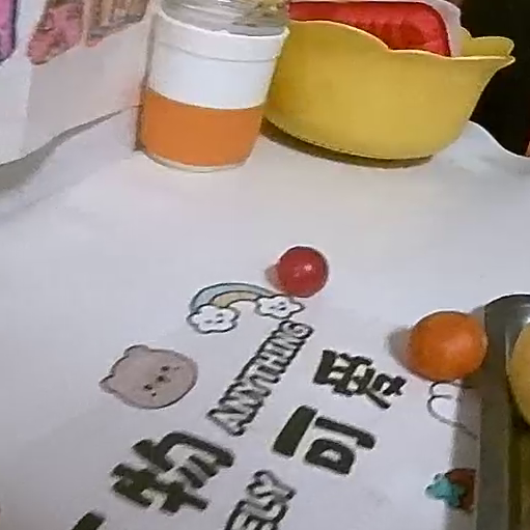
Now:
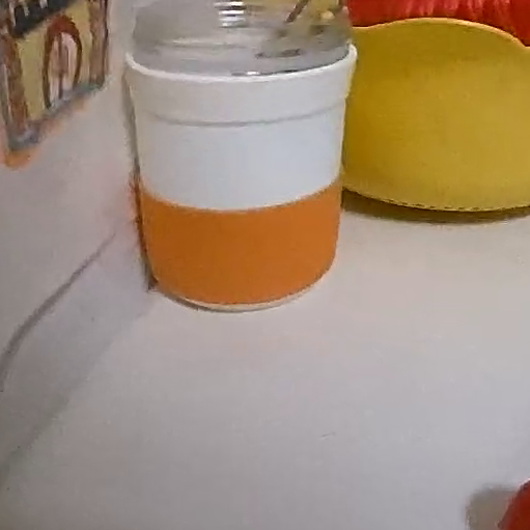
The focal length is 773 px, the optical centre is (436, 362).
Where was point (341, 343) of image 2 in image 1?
[235, 195]
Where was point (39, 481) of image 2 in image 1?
[51, 208]
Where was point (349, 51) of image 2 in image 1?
[283, 31]
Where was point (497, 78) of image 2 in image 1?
[370, 67]
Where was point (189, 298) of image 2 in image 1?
[157, 154]
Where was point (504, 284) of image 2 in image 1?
[348, 194]
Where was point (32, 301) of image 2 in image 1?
[74, 120]
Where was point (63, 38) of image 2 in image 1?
out of view
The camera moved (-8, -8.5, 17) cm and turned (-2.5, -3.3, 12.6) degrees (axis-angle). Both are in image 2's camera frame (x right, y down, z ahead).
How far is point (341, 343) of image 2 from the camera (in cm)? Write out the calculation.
Same point in image 1: (235, 195)
Lens distortion: too large to triangulate
Estimated depth ≈ 26.6 cm
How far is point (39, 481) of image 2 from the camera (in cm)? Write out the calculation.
Same point in image 1: (51, 208)
Lens distortion: too large to triangulate
Estimated depth ≈ 19.3 cm
